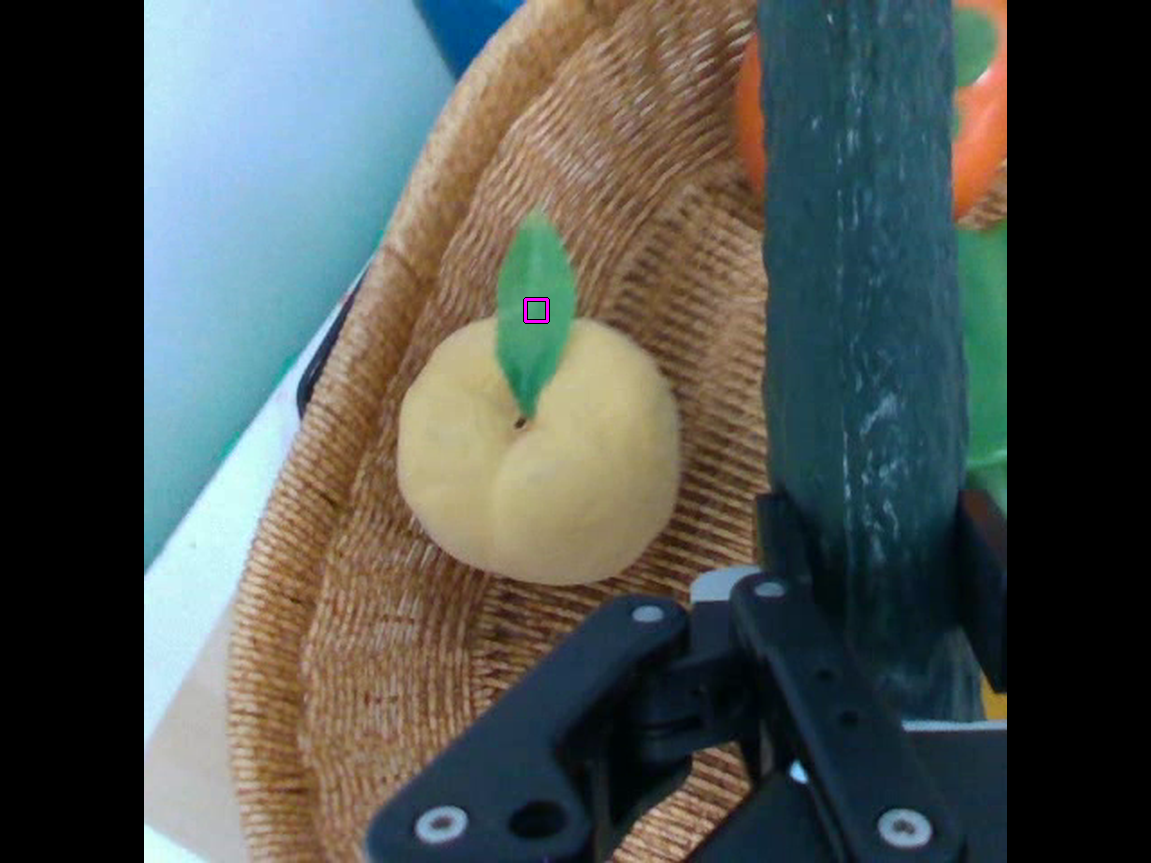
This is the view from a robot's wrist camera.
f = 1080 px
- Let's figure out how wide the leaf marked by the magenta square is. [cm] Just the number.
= 2.0
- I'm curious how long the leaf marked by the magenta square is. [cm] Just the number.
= 5.4
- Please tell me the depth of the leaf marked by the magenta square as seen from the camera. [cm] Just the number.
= 29.2
